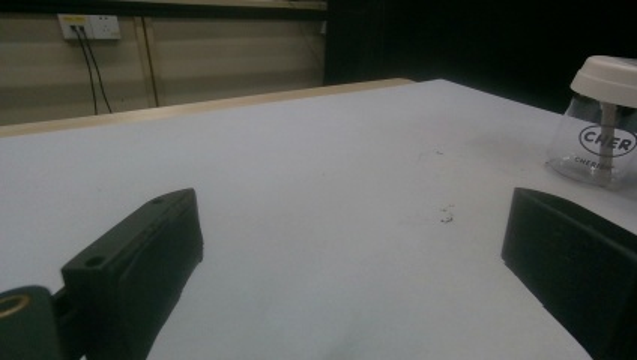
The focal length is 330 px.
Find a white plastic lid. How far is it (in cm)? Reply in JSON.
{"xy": [604, 81], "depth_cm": 30.2}
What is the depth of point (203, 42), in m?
1.43
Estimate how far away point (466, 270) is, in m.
0.21
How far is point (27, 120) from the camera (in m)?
1.18
